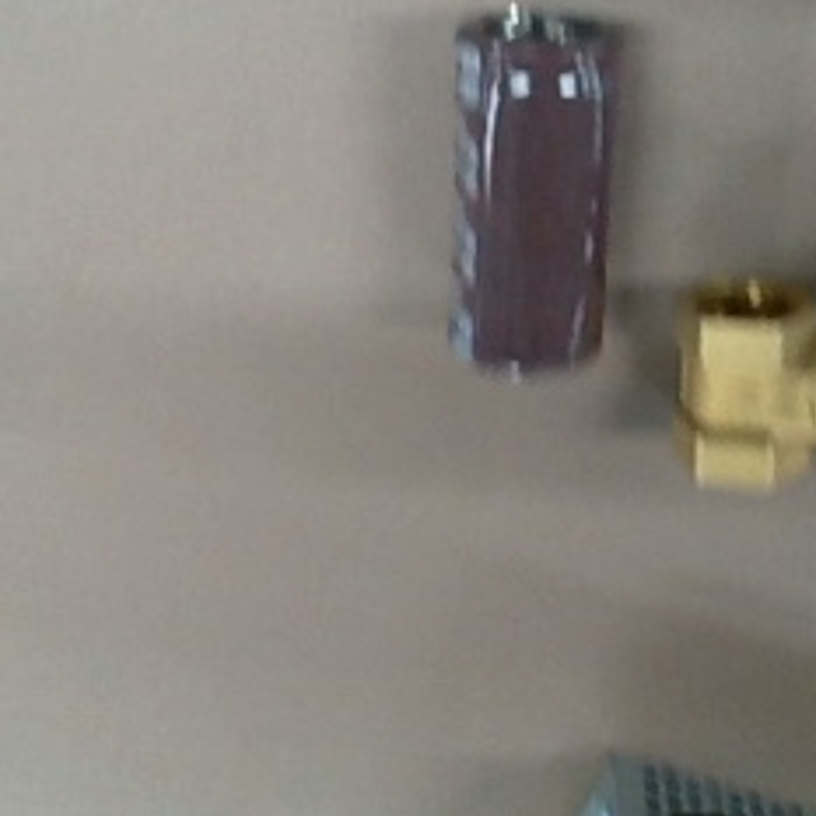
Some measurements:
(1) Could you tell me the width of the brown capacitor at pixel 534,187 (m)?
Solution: 0.027 m
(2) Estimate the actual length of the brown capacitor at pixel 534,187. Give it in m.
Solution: 0.065 m
